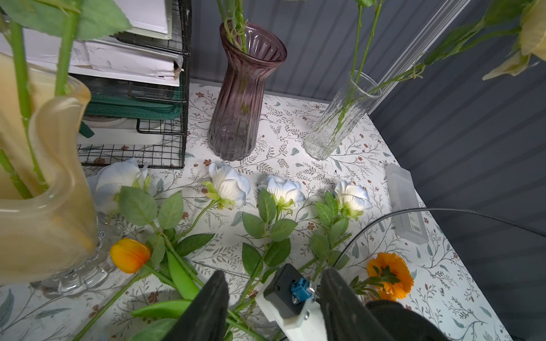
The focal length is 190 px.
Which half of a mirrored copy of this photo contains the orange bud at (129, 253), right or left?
right
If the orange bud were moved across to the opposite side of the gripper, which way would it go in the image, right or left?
right
